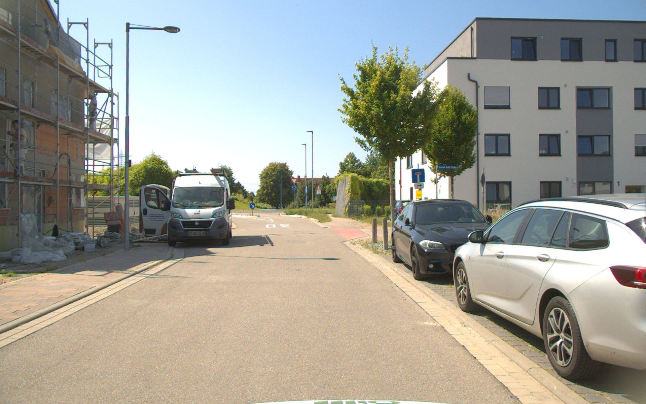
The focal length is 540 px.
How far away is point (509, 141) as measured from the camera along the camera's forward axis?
112ft

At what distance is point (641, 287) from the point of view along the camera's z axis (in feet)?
12.6

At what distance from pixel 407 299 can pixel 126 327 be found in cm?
412

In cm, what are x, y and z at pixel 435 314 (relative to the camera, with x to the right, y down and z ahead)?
(146, 150, 740)

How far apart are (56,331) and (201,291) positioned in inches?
118

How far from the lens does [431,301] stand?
327 inches

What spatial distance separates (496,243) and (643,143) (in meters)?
33.9

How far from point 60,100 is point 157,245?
23.6ft

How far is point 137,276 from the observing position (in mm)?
10872

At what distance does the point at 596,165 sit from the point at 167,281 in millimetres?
31794

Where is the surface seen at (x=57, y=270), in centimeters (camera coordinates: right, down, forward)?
(-563, 142, 1129)

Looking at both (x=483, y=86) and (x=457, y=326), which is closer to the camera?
(x=457, y=326)

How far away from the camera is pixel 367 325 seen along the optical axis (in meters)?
6.69

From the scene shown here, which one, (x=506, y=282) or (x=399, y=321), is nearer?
(x=506, y=282)

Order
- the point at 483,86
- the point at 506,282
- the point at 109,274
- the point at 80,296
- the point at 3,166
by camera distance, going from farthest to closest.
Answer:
the point at 483,86 > the point at 3,166 > the point at 109,274 > the point at 80,296 > the point at 506,282

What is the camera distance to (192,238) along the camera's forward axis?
18129 mm

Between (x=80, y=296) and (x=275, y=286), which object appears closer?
(x=80, y=296)

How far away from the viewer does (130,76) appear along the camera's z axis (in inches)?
645

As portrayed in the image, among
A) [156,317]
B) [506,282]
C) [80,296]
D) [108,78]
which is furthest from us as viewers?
[108,78]

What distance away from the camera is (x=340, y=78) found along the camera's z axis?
18147mm

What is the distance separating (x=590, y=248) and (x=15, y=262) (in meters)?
14.4

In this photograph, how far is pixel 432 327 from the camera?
6.61m

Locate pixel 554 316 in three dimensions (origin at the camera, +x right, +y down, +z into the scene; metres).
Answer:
(2.04, 1.01, 4.88)
